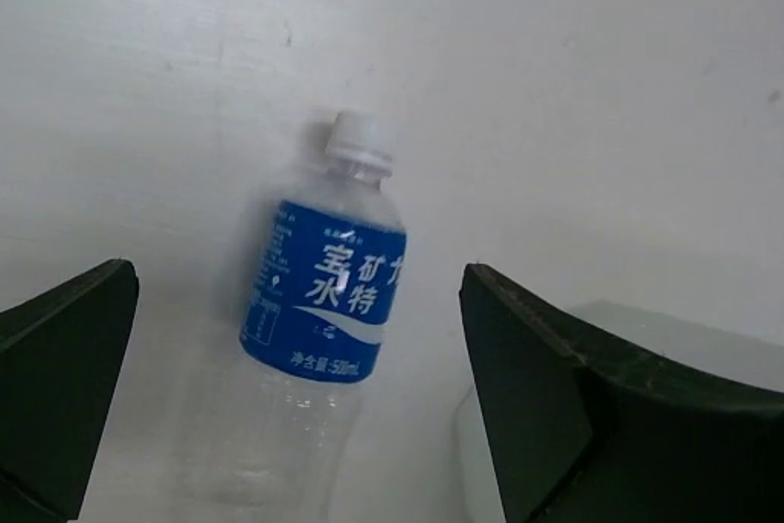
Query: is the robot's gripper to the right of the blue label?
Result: nope
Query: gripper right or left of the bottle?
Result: right
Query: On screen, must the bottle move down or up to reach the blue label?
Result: up
